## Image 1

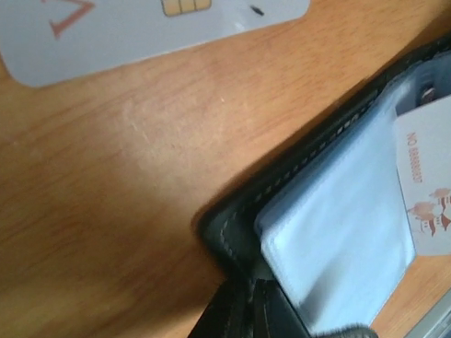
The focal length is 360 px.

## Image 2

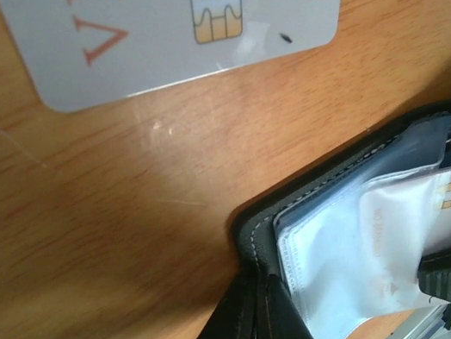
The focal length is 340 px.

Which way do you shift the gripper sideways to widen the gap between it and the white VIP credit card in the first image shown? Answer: right
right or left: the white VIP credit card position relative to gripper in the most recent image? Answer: left
